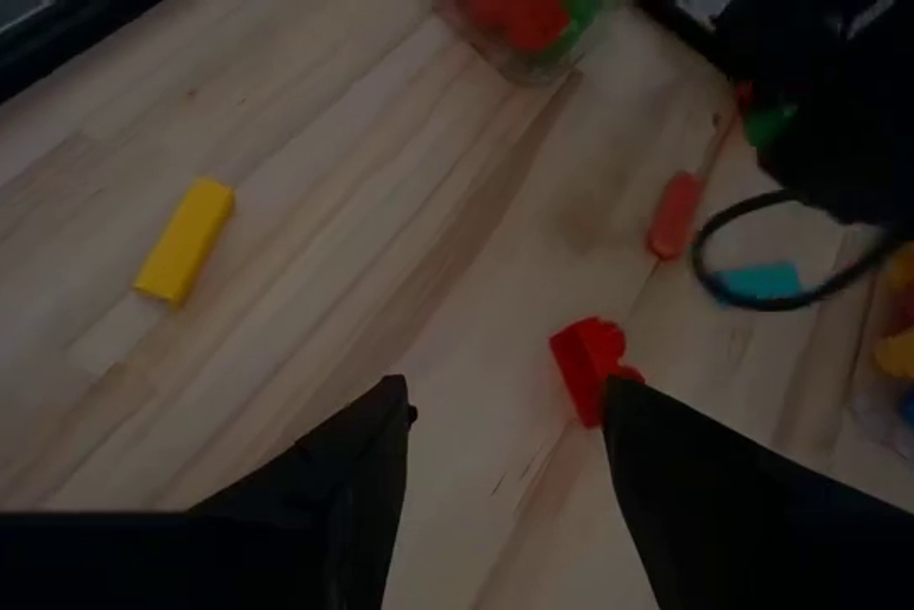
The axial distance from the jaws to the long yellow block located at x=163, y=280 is 185 millimetres.
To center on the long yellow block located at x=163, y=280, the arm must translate left.
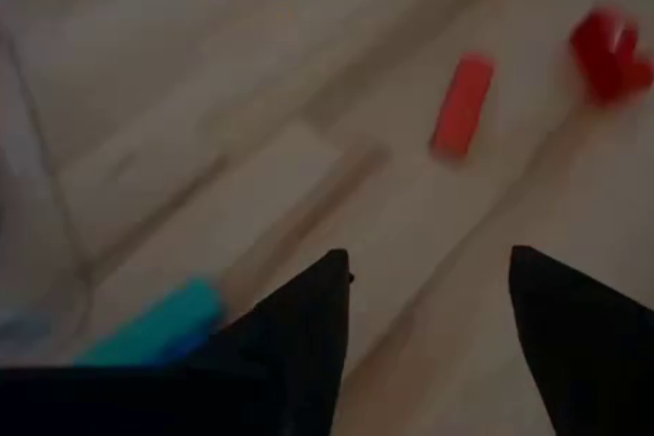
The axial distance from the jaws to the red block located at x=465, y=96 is 214 millimetres.
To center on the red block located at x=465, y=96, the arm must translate right.
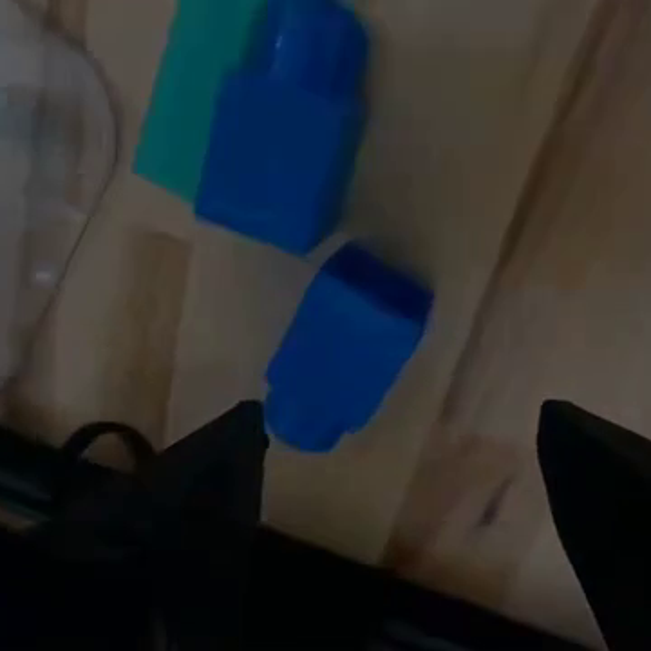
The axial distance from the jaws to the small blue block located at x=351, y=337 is 49 millimetres.
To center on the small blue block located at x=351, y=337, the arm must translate left.
